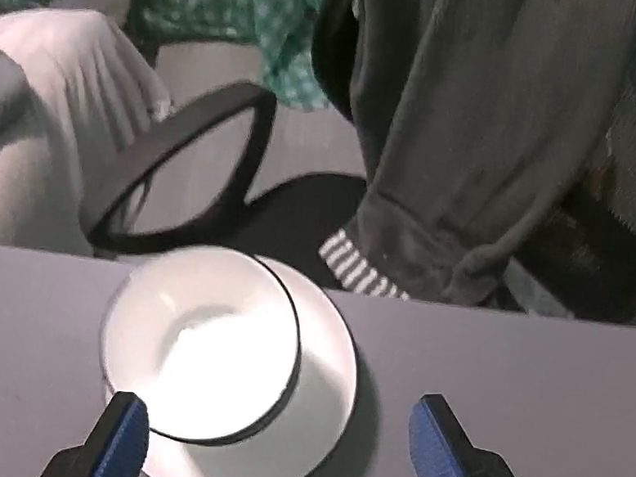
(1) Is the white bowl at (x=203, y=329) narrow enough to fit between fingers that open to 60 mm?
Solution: No
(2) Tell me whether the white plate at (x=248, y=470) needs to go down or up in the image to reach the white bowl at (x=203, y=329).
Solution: Up
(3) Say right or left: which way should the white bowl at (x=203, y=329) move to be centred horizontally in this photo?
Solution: Right
